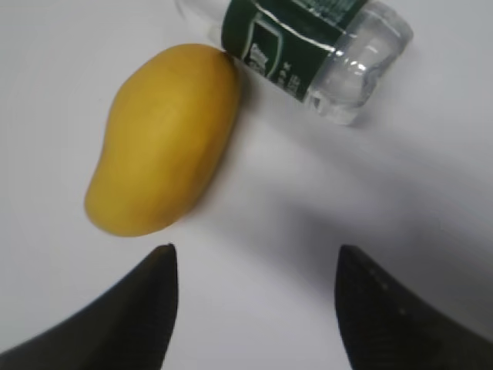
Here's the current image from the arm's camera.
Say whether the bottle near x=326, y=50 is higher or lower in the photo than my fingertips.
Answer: higher
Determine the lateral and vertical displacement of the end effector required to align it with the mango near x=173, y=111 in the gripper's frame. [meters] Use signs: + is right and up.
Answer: [-0.040, 0.036]
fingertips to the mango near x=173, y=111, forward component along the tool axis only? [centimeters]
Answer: 8.7
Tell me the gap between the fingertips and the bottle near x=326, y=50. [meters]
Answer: 0.107
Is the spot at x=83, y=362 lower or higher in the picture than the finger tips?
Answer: lower
